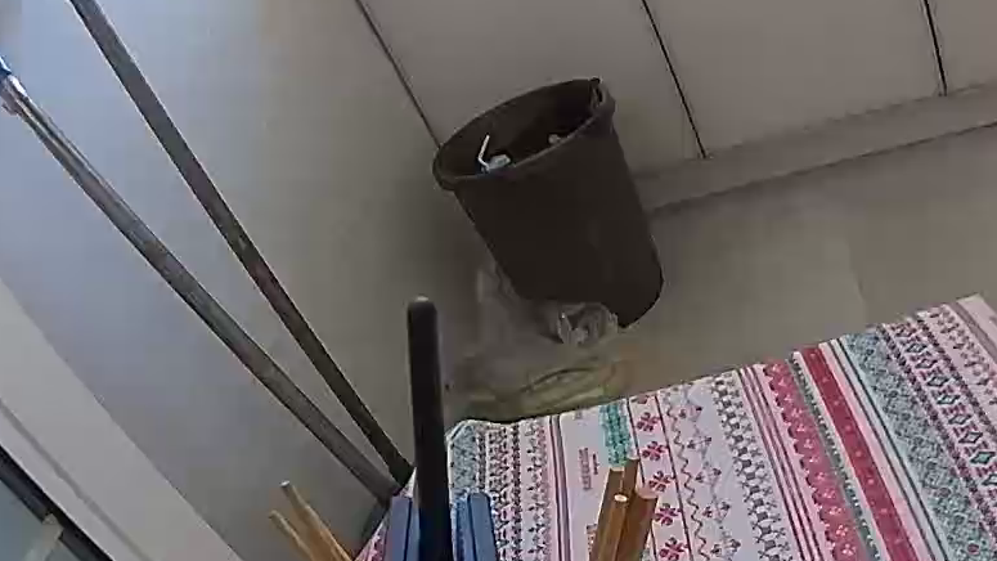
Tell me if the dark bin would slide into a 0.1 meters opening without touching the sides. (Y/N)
N.
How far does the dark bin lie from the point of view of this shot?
0.982 meters.
